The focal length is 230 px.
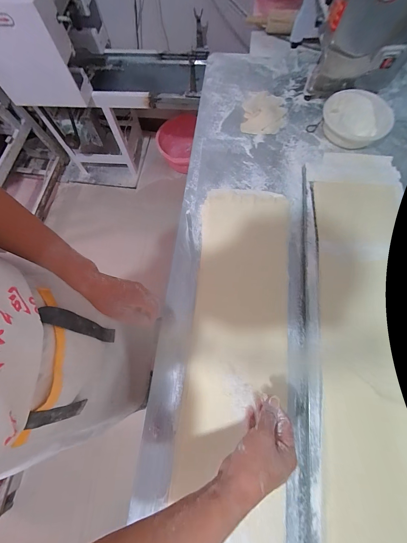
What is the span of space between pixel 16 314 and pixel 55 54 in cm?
110.5

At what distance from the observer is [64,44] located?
2.973 feet

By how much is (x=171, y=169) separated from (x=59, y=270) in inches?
59.52

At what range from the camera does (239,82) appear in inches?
31.96

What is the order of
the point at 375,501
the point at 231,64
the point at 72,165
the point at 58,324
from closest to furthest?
the point at 58,324, the point at 375,501, the point at 231,64, the point at 72,165

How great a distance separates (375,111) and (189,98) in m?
0.796

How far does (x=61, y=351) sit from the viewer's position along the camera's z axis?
0.380 metres

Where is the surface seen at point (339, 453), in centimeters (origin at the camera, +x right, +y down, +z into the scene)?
(28.0, 37.4, 46.6)

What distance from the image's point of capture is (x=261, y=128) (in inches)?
29.10

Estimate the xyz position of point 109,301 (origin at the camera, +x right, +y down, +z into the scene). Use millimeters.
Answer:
(-166, 52, 400)

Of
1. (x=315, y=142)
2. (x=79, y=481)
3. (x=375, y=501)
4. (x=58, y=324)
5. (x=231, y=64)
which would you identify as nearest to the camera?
(x=58, y=324)

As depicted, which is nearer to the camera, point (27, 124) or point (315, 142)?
point (315, 142)

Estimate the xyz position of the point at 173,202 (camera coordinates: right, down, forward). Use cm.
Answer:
(-22.5, -52.5, 171.9)

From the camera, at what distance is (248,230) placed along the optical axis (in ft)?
2.115

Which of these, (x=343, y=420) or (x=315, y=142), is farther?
(x=315, y=142)

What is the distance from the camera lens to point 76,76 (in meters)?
1.025

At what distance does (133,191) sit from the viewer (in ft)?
5.421

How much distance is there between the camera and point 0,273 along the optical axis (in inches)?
12.65

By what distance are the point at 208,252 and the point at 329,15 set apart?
0.667 meters

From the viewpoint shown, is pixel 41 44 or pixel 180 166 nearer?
pixel 41 44

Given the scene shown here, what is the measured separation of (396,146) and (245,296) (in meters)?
0.669

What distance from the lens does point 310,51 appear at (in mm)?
847

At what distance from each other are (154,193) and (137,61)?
28.69 inches
